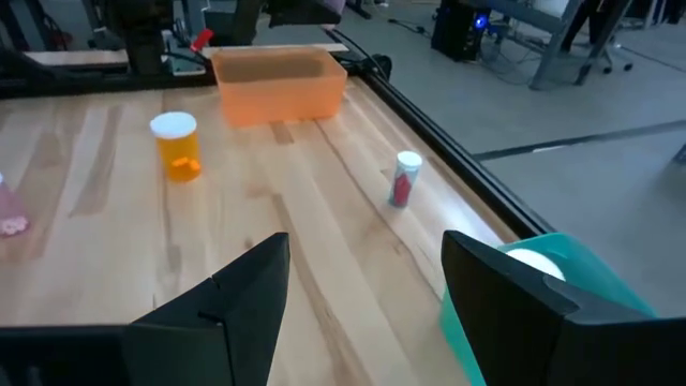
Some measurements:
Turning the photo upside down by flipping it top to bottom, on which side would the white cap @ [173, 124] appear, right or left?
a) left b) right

a) left

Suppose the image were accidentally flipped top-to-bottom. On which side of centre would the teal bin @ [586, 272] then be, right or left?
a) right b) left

a) right

